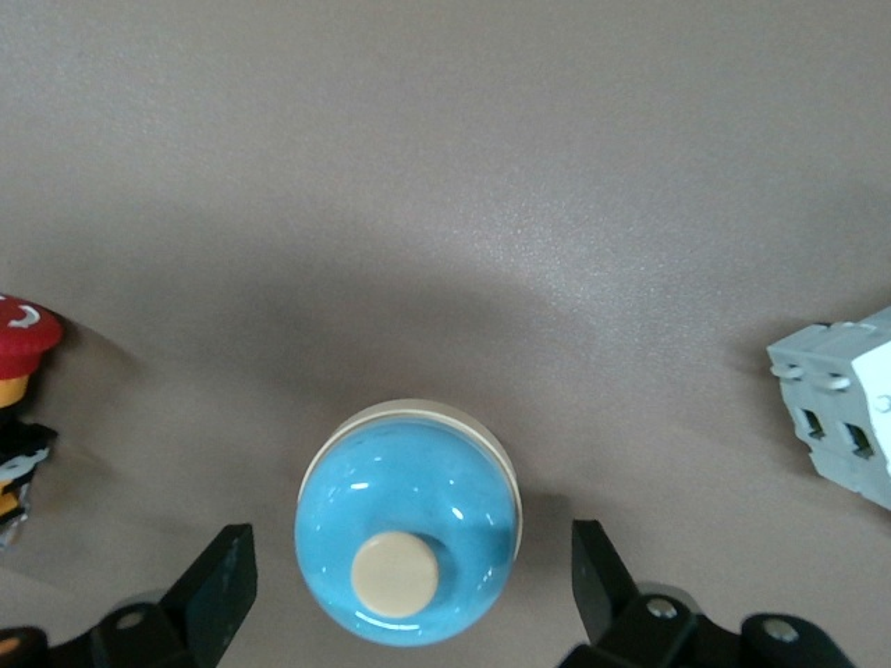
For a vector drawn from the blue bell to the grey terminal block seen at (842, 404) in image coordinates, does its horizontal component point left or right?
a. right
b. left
a. right
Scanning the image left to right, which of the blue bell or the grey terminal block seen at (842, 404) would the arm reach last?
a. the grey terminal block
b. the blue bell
a. the grey terminal block
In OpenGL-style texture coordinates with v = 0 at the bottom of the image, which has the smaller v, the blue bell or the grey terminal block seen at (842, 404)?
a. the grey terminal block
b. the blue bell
b. the blue bell
